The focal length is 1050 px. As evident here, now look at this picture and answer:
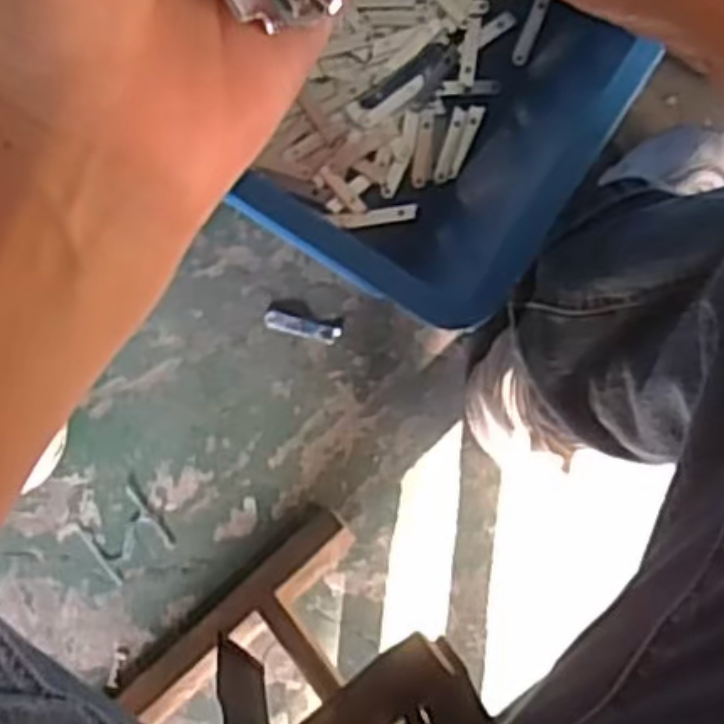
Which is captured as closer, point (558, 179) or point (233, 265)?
point (558, 179)

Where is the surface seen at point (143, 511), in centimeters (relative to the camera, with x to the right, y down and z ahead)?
(-15.2, 10.4, 72.4)

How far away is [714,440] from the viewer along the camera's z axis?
403mm

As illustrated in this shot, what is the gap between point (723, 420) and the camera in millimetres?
396

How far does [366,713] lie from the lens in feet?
1.61

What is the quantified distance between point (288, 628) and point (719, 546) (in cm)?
39.4

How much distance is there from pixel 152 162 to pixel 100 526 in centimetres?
55.3

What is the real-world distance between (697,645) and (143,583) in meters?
0.46

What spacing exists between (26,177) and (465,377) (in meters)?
0.55

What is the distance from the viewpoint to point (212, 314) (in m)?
0.71

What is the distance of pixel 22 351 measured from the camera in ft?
0.70

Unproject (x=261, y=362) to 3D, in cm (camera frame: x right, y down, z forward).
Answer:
(-7.0, 0.1, 72.3)

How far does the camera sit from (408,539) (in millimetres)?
753

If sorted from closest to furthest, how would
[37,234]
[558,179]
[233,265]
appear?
[37,234] → [558,179] → [233,265]

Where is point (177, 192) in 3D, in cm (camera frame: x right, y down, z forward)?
(-3.9, -3.5, 21.8)

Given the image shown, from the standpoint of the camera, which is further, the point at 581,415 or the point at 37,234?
the point at 581,415

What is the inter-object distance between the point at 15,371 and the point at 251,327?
0.51 metres

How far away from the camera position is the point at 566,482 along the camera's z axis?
724 mm

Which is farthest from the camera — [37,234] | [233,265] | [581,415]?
[233,265]

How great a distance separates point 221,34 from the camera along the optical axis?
8.50 inches

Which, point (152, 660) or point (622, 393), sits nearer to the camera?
point (622, 393)

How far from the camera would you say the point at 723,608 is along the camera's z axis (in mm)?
360

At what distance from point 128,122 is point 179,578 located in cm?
57.1
